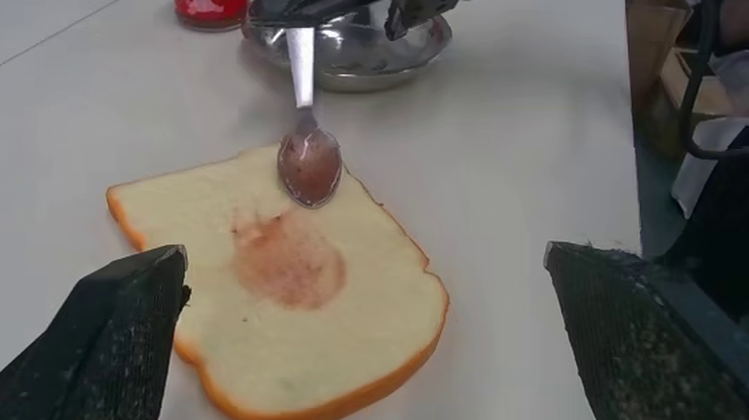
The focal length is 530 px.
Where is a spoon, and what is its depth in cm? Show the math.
Pixel: (310, 152)
Endpoints: (309, 28), (309, 208)
Span in pixels = 208 − 28 = 180 px
Physical span ≈ 8.1 cm
Depth = focal length × physical span / span in pixels = 530 × 8.1 / 180 = 23.9 cm
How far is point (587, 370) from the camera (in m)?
0.09
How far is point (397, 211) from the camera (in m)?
0.25
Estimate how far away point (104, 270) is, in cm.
8.3
